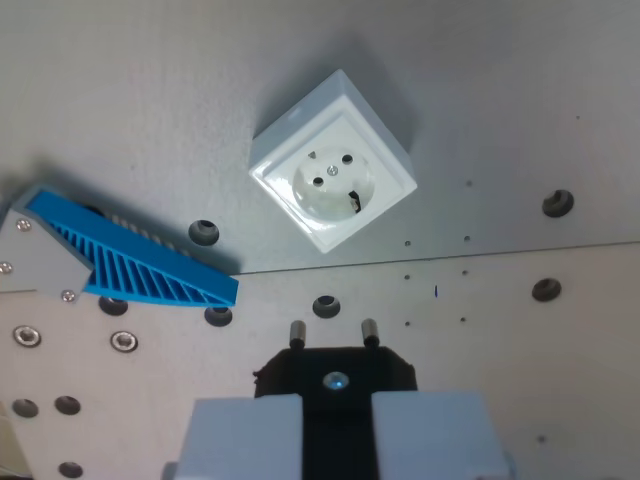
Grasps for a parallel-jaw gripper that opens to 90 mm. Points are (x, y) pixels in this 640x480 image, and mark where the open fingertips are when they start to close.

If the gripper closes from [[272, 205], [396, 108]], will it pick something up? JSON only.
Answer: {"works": true}

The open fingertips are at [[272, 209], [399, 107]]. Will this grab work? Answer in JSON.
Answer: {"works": true}

